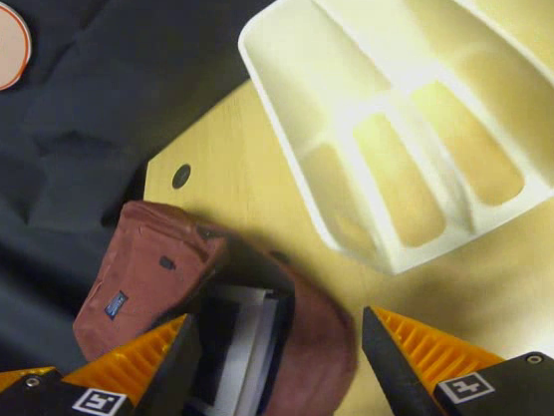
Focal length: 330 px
nearer item, the spot at pixel (207, 251) vs the spot at pixel (43, 262) = The spot at pixel (207, 251)
far object the spot at pixel (173, 399) vs the schoolbag at (313, 348) = The schoolbag at (313, 348)
the spot at pixel (298, 65) depth estimate = 11.3 inches
lens-to-spot at pixel (283, 49) distance = 10.6 inches
farther target (the spot at pixel (386, 164), the spot at pixel (453, 144)) = The spot at pixel (386, 164)
